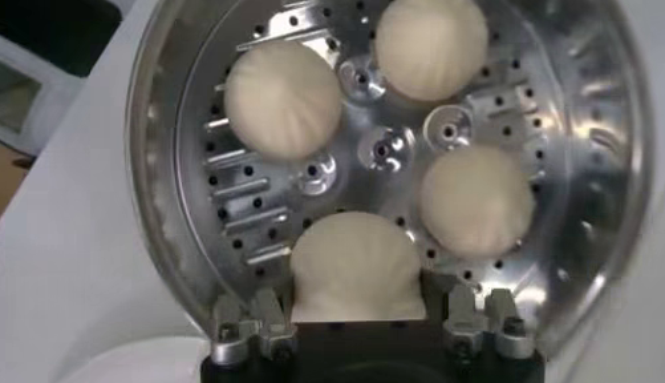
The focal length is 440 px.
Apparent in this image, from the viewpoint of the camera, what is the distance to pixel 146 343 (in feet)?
1.377

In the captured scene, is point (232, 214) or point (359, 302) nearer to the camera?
point (359, 302)

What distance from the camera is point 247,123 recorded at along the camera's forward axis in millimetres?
268

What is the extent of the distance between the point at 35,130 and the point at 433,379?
106.7 cm

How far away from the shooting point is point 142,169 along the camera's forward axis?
0.771ft

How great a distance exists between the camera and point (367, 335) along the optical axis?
0.156 metres

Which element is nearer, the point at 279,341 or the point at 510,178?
the point at 279,341

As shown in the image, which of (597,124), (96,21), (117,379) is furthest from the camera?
(96,21)

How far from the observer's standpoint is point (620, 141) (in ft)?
0.833

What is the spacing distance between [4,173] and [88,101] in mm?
824

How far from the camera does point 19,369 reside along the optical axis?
43.7 centimetres

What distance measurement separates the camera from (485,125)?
1.016ft

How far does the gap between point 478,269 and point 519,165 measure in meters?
0.080

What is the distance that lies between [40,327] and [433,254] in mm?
392

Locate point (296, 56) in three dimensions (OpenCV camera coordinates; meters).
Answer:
(-0.022, -0.082, 0.268)

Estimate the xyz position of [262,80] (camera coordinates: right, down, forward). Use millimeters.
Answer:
(-41, -66, 260)

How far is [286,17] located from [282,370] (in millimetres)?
244

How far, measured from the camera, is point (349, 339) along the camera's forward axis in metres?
0.155

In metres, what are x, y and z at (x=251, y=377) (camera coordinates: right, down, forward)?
(-0.025, 0.057, 0.137)

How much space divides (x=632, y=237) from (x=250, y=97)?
0.236 meters

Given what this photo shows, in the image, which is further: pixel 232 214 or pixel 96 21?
pixel 96 21

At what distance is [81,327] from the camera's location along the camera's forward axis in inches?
17.34

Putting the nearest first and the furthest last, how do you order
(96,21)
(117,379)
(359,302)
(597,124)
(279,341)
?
(279,341), (359,302), (597,124), (117,379), (96,21)
